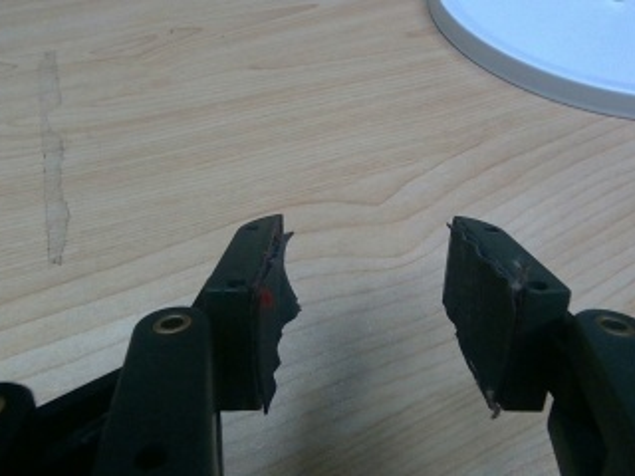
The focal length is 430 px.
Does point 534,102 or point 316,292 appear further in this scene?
point 534,102

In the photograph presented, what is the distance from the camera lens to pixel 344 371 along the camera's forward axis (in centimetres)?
13.1

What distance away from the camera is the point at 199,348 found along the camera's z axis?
0.215ft

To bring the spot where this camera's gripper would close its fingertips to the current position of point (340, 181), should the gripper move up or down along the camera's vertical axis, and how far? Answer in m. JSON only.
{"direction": "up", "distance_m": 0.031}

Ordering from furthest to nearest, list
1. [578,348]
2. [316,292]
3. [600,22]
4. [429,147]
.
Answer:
[600,22] > [429,147] > [316,292] > [578,348]

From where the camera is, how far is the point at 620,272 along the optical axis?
0.486 feet

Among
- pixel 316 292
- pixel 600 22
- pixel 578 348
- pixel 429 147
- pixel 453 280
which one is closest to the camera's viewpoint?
pixel 578 348

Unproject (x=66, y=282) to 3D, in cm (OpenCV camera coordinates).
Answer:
(-8.8, 1.6, 15.2)

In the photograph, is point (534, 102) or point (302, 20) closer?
point (534, 102)

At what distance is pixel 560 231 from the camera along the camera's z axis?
0.522 ft

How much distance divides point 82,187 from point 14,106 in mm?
75

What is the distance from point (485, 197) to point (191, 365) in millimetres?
142

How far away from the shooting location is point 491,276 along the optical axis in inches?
3.15

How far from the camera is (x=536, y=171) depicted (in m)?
0.18

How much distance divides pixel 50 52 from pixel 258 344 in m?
0.25

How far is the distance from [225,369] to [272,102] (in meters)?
0.16

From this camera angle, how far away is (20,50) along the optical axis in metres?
0.24

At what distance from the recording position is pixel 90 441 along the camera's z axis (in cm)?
6.3

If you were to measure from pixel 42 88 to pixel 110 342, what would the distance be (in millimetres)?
155

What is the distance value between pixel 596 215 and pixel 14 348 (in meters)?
0.21

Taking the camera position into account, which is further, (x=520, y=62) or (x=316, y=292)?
(x=520, y=62)

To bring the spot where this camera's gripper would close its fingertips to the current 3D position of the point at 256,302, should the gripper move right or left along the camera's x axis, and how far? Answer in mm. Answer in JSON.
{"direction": "left", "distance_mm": 23}

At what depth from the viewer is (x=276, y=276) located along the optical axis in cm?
9.1

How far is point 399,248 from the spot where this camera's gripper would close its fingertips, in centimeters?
4.7

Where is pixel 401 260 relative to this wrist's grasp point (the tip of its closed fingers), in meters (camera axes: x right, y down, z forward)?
(0.018, 0.001, 0.041)

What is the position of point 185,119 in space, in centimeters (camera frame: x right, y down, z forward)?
(-6.2, -5.5, 20.3)

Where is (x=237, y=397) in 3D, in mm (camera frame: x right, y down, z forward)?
(-15, 29, 79)
